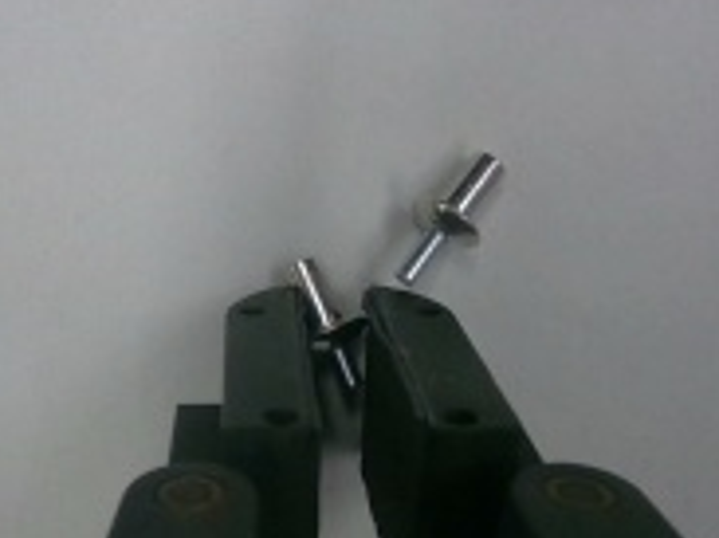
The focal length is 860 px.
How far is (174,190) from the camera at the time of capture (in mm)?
108

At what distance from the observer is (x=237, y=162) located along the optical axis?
10.9 centimetres

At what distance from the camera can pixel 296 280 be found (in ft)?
0.36

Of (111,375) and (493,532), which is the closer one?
(493,532)

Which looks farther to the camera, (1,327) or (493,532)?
(1,327)

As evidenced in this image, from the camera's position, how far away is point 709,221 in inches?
4.65

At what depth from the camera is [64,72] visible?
0.10m

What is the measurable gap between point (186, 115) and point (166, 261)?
0.73 inches

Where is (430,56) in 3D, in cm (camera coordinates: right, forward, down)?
(0.9, 11.1, -2.7)

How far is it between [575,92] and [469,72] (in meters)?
0.01

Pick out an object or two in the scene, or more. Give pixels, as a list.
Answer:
- small metal screw (320, 308)

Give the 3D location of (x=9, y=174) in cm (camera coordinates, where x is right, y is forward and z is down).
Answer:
(-4.4, 10.4, -1.2)

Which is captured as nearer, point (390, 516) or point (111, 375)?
point (390, 516)

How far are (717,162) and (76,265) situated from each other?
8.4 centimetres

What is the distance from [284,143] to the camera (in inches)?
4.30

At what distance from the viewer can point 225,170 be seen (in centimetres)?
10.8

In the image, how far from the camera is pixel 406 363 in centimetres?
8.2

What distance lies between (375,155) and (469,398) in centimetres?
4.3
